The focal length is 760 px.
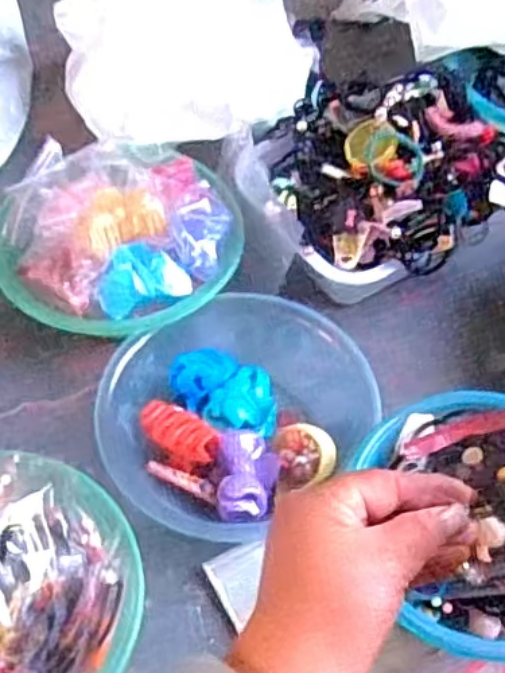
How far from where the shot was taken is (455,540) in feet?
1.062

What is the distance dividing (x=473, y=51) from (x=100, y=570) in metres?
0.729

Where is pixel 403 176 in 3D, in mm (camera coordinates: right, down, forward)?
(143, -148, 743)

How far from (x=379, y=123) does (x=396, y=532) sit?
54.7cm

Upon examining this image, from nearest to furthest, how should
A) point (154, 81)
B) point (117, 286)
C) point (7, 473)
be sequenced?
point (7, 473) < point (117, 286) < point (154, 81)

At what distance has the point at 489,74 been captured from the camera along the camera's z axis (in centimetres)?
91.2

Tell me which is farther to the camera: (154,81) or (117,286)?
(154,81)

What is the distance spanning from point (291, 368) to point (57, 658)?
0.352 meters

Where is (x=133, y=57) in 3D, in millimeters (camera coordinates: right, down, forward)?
(-133, -312, 927)

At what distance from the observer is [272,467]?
663 mm

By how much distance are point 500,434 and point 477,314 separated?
7.14 inches

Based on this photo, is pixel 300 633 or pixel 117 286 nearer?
pixel 300 633

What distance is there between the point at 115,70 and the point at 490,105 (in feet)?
1.391

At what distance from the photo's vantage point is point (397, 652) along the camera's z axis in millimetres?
595

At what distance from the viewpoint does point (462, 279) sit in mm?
779

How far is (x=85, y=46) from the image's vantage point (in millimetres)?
924

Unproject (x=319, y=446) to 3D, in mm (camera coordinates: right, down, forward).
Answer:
(58, 95, 650)

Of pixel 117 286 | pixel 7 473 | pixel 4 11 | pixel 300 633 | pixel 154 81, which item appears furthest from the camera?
pixel 4 11

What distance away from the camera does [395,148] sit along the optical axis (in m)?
0.755

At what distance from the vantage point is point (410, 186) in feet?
2.425

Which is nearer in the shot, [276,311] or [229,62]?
[276,311]

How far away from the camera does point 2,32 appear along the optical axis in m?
0.994

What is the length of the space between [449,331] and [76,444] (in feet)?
1.281
